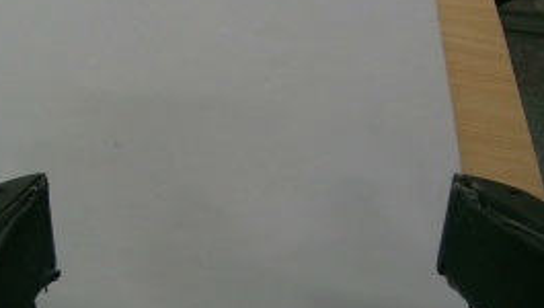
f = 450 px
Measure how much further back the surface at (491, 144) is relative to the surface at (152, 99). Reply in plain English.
The extra depth of the surface at (491, 144) over the surface at (152, 99) is 3.0 centimetres.
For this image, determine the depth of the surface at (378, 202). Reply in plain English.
Looking through the camera, the surface at (378, 202) is about 15.2 centimetres away.
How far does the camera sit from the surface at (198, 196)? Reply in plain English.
In camera coordinates, the surface at (198, 196) has a depth of 14.3 centimetres.
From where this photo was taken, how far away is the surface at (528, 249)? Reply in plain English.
Measured from the camera, the surface at (528, 249) is 7.7 centimetres away.
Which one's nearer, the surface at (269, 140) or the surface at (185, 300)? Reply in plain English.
Out of the surface at (269, 140) and the surface at (185, 300), closest to the camera is the surface at (185, 300).
